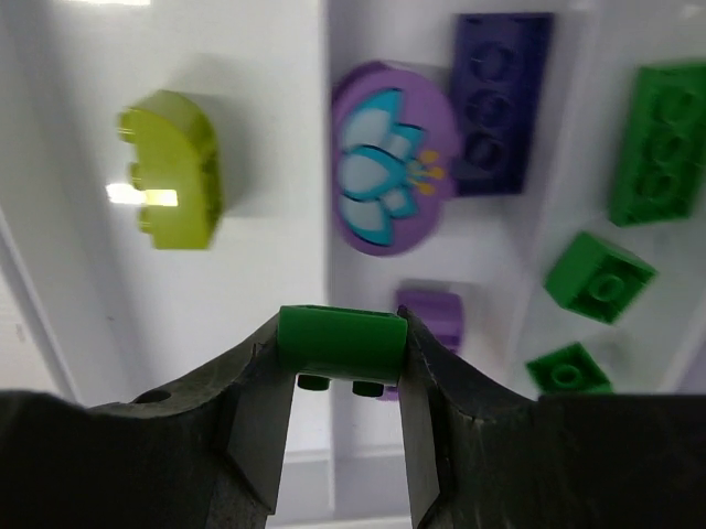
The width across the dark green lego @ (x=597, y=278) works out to 0.036 metres.
